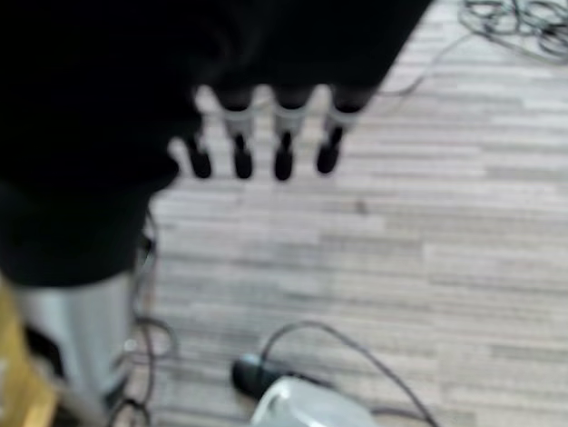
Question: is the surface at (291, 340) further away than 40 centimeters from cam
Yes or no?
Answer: yes

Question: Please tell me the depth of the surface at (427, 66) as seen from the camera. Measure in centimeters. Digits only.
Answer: 86

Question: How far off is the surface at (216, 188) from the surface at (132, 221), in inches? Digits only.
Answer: 24

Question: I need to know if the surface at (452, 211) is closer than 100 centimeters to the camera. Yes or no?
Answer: yes

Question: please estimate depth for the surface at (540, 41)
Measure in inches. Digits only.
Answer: 35

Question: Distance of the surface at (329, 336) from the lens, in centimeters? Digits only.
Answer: 54

